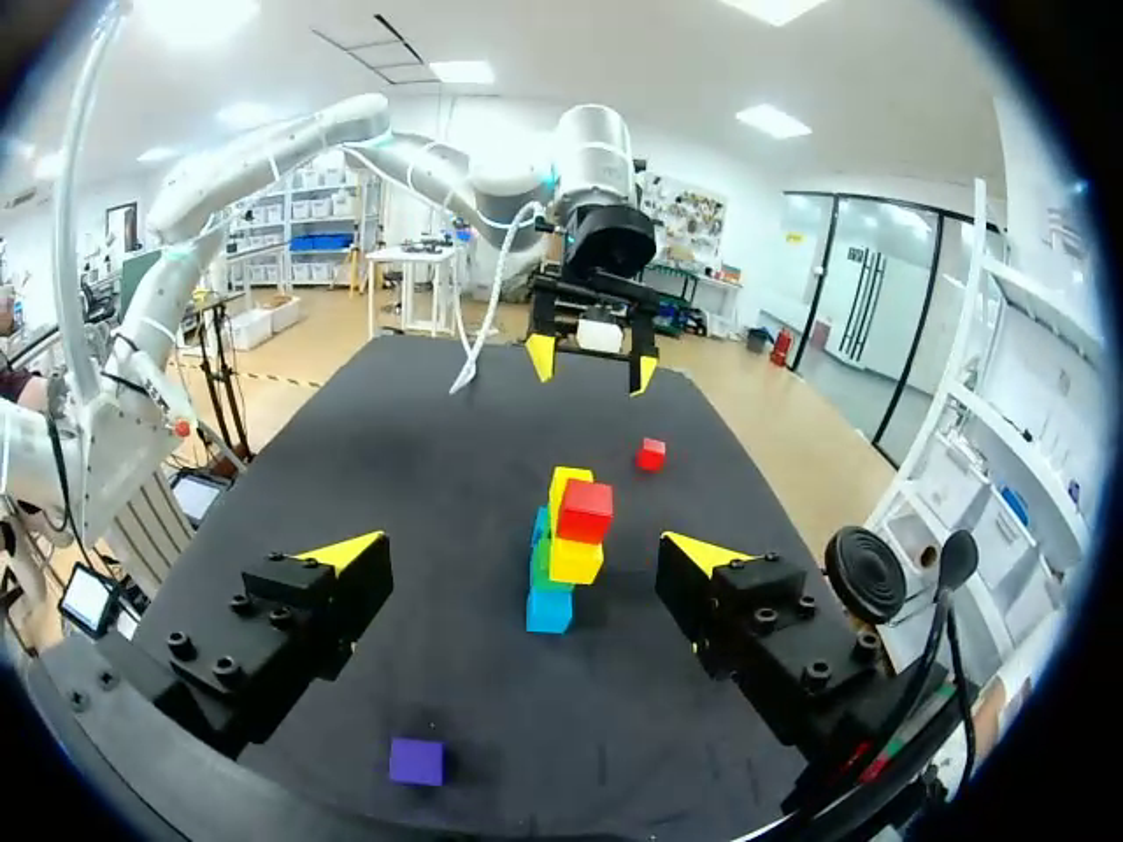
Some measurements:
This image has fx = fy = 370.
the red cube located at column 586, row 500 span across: 31 mm
